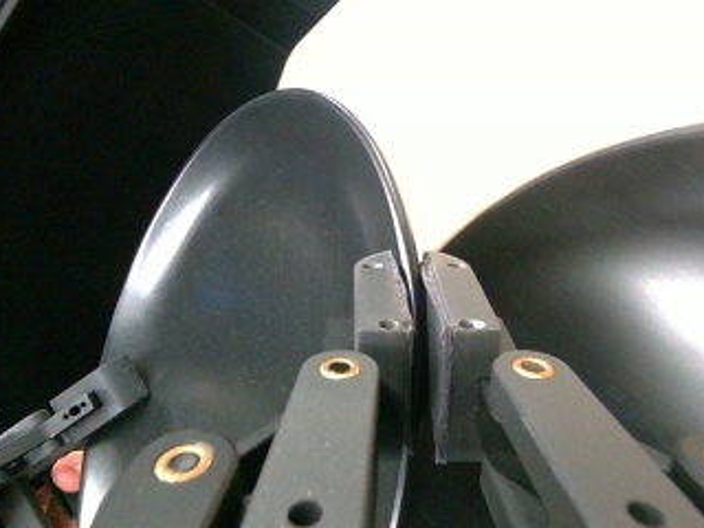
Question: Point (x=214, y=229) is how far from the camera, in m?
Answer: The camera is 0.234 meters from point (x=214, y=229).

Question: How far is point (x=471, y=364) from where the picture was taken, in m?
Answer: Around 0.073 meters.

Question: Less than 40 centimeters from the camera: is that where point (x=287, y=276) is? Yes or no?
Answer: Yes

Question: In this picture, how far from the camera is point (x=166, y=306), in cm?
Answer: Depth: 23.6 centimeters.

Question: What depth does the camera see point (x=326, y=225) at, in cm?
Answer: 18.2 centimeters or so.

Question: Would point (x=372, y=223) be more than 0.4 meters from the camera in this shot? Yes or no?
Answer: No

